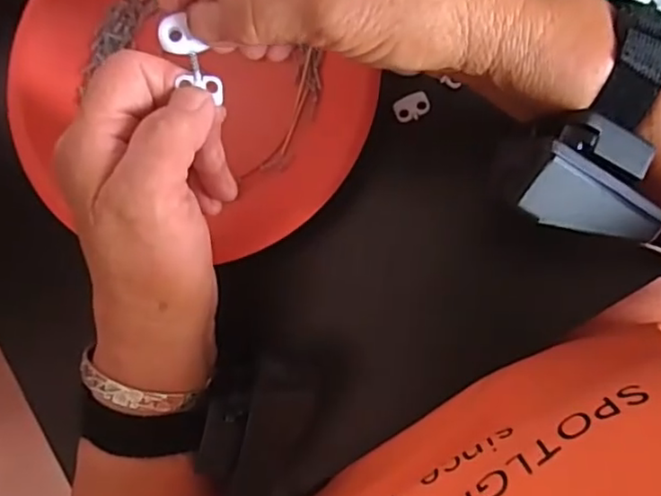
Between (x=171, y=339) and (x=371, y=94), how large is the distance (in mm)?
153

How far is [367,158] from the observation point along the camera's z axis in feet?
1.155

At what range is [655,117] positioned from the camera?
0.227 meters

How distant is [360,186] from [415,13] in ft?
0.499

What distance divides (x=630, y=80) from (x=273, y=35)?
0.425 ft

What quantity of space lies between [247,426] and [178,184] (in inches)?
4.04

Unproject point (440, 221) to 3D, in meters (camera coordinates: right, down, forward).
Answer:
(0.068, -0.016, 0.381)

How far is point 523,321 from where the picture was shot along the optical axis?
0.398 m

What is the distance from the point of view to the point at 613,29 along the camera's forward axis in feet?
0.725

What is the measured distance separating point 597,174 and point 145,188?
0.529 feet

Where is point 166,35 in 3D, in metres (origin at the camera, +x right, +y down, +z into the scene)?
(-0.063, -0.082, 0.250)

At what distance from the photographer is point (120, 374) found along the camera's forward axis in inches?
9.83

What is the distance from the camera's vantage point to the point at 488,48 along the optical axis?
0.729 ft

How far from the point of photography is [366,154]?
351 millimetres

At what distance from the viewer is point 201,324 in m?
0.256

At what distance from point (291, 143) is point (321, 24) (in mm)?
131

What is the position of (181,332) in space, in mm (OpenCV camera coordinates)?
(-57, 33, 249)

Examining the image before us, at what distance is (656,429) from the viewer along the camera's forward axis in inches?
7.47
